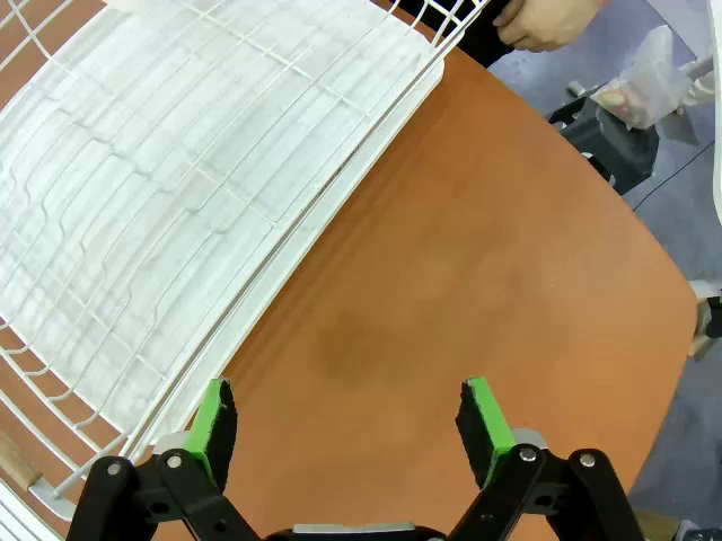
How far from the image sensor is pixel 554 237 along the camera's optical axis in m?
0.35

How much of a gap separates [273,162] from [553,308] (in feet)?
0.90

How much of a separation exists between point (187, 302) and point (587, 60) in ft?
6.30

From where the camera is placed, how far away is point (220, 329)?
28.4cm

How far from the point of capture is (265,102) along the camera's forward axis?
1.037 ft

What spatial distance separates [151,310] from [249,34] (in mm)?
257

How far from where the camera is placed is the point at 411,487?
0.986 ft

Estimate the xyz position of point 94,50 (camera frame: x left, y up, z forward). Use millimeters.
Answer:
(261, 223, 291)

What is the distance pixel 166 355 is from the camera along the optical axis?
0.910 ft

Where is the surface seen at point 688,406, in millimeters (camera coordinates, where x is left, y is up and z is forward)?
(-1485, -581, 1360)

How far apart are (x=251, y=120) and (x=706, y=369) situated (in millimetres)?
2131

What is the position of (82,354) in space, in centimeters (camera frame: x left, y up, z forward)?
(21.9, -6.0, 26.5)

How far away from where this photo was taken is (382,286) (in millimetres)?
317

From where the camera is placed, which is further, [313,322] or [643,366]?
[643,366]

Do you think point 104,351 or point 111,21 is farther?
point 111,21

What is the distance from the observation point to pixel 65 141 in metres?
0.28

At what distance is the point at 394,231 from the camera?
324mm

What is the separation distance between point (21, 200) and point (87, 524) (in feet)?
1.10

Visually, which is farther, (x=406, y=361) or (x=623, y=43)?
(x=623, y=43)

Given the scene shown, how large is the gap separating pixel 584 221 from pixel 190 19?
43.5cm

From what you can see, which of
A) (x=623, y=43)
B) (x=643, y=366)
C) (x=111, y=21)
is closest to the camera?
(x=111, y=21)

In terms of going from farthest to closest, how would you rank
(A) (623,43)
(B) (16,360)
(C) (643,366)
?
(A) (623,43) > (C) (643,366) > (B) (16,360)

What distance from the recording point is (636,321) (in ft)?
1.19
